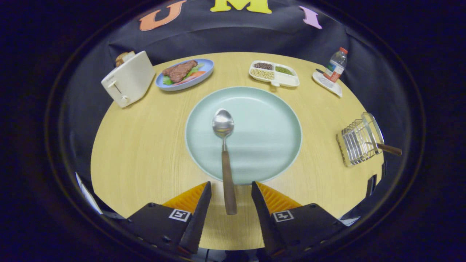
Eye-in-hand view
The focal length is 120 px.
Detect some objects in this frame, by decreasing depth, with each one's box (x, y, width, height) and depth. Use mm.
blue oval plate: [155, 59, 59, 32]; 333 mm
white divided tray: [249, 60, 51, 27]; 302 mm
brown steak: [162, 60, 36, 23]; 287 mm
spoon with wooden handle: [212, 108, 25, 107]; 218 mm
light green plate: [185, 87, 117, 97]; 212 mm

